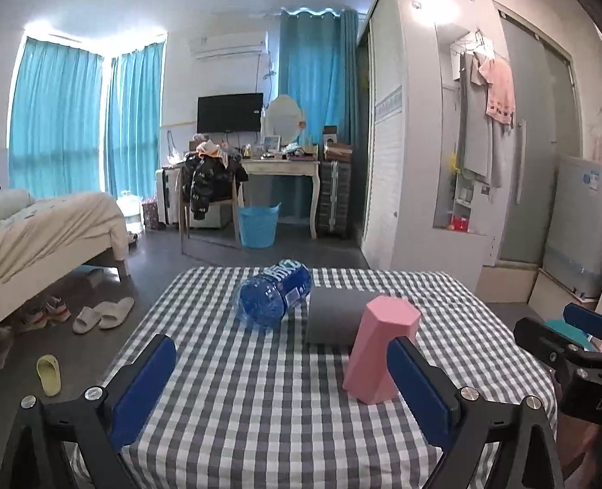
What is the depth value of the grey cylinder (centimetres)?
Answer:
Close to 28.8 cm.
From this vantage point, how far off is the spot at pixel (483, 194) (centimetres)?
Answer:
That's 120.7 cm.
how much deeper in the frame is the spot at pixel (184, 258) than the spot at pixel (228, 474)
(Unit: centimetres)
Answer:
by 175.7 cm
please estimate depth for the checked tablecloth at (269, 399)
(Unit: centimetres)
Answer:
Looks like 22.8 cm.
At which pixel can you see a pink faceted cup, and how far away, in centimetres?
Answer:
(379, 350), 21.5 cm
